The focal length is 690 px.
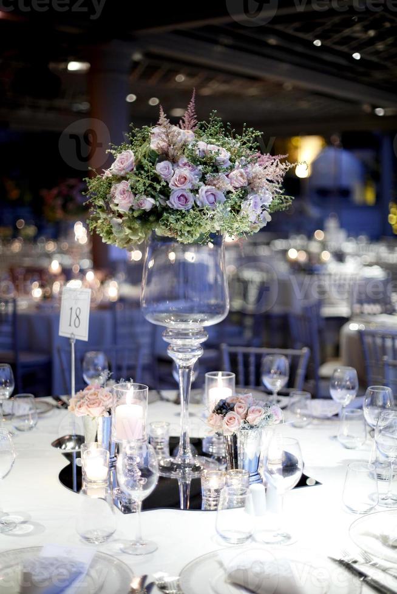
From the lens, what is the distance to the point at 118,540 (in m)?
1.48

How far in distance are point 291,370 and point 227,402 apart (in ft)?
14.9

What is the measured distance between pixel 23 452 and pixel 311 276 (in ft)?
21.2

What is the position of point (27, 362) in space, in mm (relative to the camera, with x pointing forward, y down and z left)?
(5250, 502, 1301)

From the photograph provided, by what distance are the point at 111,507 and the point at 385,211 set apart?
584 inches

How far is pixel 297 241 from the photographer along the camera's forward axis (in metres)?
12.9

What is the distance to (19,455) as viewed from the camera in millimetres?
2082

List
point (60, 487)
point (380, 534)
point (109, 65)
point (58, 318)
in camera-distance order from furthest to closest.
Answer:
1. point (109, 65)
2. point (58, 318)
3. point (60, 487)
4. point (380, 534)

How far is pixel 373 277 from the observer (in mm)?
7906

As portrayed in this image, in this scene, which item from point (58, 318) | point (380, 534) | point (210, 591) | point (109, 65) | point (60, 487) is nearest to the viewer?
point (210, 591)

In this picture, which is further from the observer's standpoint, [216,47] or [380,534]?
[216,47]

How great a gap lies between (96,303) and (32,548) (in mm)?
4357

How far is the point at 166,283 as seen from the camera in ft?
6.65

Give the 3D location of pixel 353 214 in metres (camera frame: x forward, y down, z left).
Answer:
(16.91, -2.02, -3.80)

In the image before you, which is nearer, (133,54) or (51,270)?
(51,270)

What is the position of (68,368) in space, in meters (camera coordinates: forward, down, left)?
(3.45, 0.36, 0.65)

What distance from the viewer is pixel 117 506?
1680mm

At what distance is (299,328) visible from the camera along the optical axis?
565 cm

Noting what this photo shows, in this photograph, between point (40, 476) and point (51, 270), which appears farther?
point (51, 270)

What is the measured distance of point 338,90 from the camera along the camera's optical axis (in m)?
9.31

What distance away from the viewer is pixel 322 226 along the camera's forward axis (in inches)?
601

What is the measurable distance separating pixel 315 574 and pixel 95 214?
1.23m

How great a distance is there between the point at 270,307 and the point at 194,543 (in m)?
6.70
